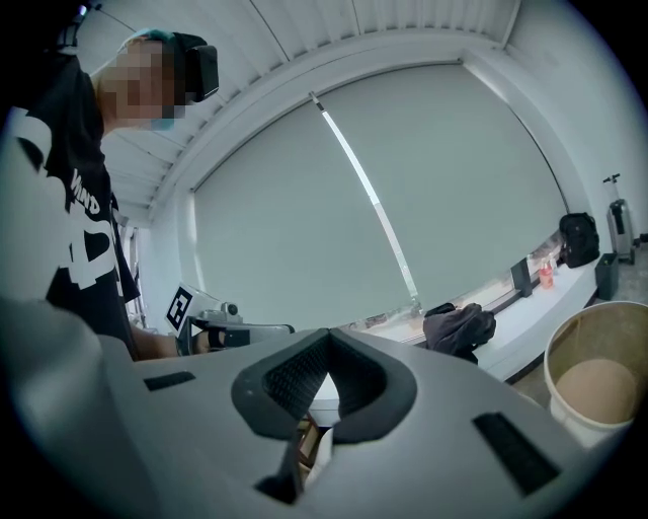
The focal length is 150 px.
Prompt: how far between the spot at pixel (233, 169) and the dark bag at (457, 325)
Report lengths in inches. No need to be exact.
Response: 82 inches

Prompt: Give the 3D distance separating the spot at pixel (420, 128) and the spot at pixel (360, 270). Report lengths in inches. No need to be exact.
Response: 42 inches

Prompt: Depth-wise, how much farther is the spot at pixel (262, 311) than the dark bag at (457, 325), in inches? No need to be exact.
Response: 17 inches

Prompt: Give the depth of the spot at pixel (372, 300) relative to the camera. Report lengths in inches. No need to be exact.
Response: 33 inches

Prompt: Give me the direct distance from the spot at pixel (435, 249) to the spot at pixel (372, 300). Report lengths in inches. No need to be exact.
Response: 18 inches

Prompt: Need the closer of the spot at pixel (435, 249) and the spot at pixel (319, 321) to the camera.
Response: The spot at pixel (435, 249)

